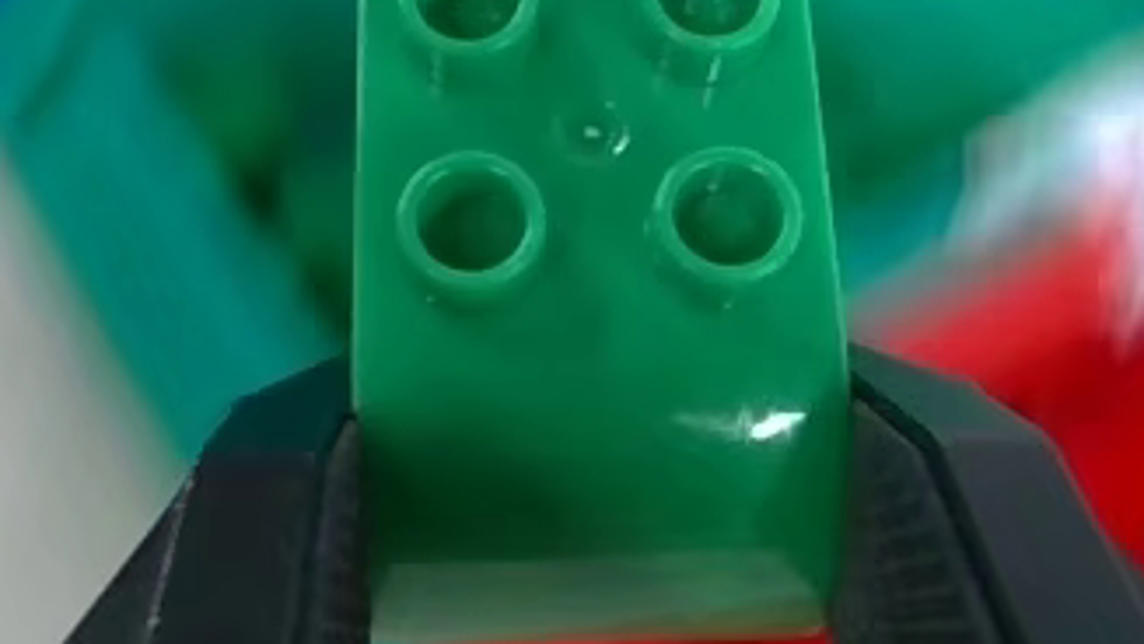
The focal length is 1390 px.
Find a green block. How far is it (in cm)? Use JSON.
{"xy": [596, 285], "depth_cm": 8.8}
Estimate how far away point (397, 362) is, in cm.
8.7
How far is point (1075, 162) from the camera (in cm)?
18.4
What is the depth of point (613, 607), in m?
0.09
